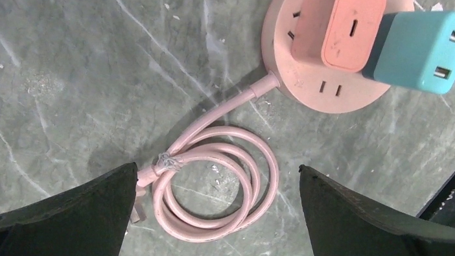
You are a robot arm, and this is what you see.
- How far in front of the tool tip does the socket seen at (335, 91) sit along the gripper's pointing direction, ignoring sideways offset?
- Estimated 67 millimetres.
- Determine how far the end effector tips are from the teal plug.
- The fingertips are 128 millimetres from the teal plug.
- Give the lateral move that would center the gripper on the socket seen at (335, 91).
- About 80 millimetres to the right.
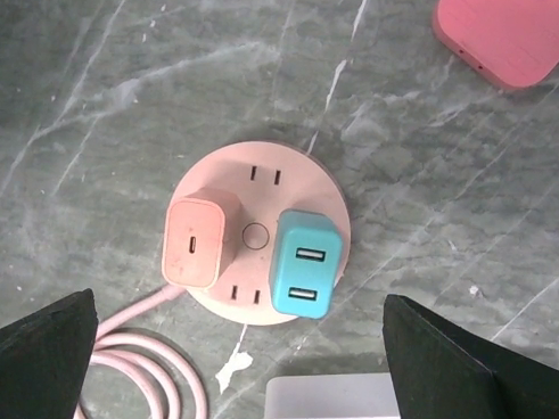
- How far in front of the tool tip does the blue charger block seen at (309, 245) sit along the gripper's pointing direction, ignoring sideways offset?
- Estimated 53 millimetres.
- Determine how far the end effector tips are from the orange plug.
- The fingertips are 83 millimetres from the orange plug.
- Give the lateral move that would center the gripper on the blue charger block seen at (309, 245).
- About 27 millimetres to the right.
